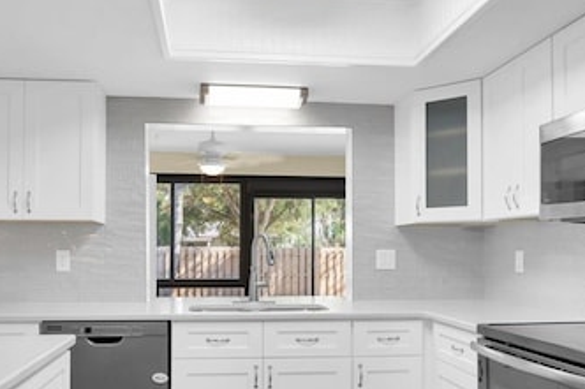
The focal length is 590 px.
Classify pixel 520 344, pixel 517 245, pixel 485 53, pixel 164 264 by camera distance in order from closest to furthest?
1. pixel 520 344
2. pixel 485 53
3. pixel 517 245
4. pixel 164 264

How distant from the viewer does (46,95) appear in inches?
122

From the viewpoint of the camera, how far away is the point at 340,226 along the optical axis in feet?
23.0

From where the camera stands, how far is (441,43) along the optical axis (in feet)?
8.44

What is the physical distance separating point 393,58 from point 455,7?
469 mm

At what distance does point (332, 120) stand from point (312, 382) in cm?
155

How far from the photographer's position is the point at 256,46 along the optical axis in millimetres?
2772

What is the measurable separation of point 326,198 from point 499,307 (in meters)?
3.98

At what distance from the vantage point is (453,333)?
267 cm

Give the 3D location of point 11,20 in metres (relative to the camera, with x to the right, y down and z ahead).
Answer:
(-1.11, -0.68, 2.36)

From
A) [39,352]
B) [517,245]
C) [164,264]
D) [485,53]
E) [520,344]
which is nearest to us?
[39,352]

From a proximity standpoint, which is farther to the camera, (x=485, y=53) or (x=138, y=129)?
(x=138, y=129)

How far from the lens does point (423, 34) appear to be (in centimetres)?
277

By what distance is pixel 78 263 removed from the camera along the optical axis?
130 inches

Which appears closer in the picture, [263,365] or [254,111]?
[263,365]

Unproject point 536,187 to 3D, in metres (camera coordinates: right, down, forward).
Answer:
(1.04, -0.02, 2.56)

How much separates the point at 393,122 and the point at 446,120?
46cm

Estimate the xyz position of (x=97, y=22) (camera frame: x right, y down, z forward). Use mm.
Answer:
(-770, -675, 2373)

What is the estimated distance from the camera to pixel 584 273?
2615 mm

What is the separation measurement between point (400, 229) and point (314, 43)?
4.25ft

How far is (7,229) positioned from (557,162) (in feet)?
9.18

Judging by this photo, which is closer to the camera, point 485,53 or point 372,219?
point 485,53

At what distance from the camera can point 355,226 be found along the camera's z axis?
11.6 ft
